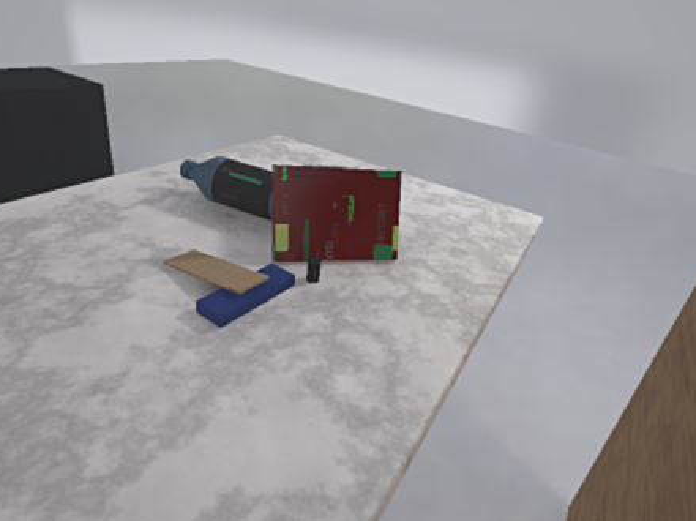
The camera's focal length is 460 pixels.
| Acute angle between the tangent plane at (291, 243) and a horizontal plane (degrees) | 70° |
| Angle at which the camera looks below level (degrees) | 30° |
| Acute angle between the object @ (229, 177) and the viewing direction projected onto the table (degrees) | 69° |
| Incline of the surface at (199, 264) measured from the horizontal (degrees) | 9° |
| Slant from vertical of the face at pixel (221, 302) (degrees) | 90° |
